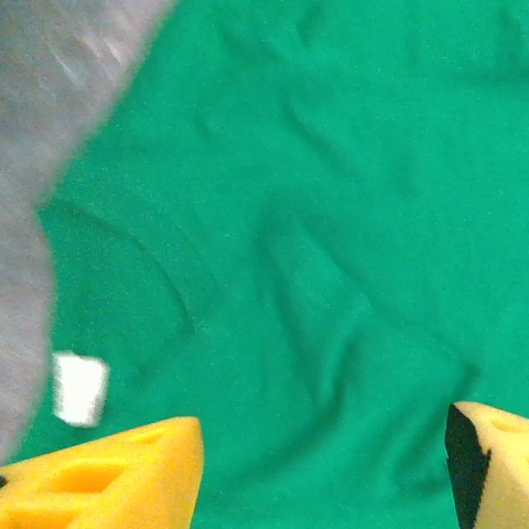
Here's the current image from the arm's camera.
How far from the camera would you say the label is? Round it. Reply in plain English.
It's roughly 0.22 metres from the lens.
Tell me if the label would slide into a 0.05 metres opening without touching the sides. (yes/no)
Yes
